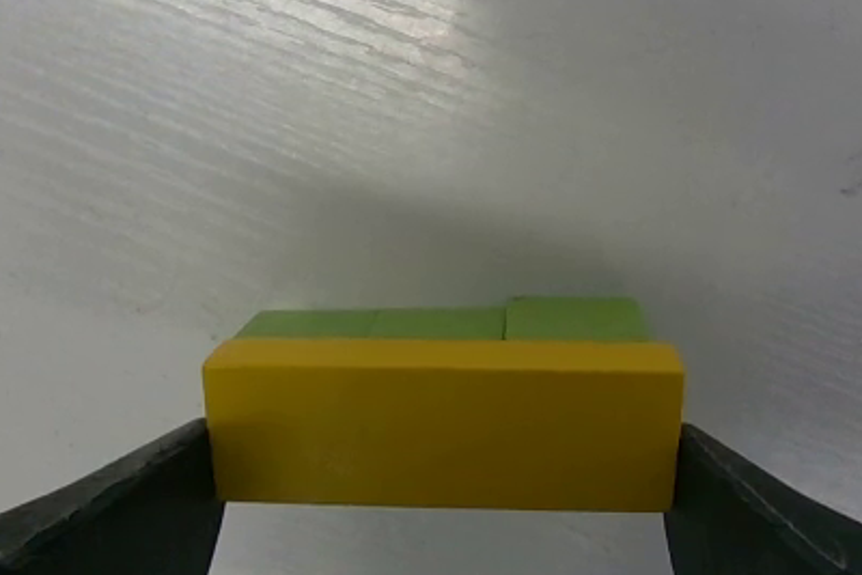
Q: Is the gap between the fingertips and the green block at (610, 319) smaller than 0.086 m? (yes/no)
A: yes
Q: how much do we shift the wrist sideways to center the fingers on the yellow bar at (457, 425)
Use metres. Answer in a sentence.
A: The side-to-side move that centers the gripper on the yellow bar at (457, 425) is 0.003 m right.
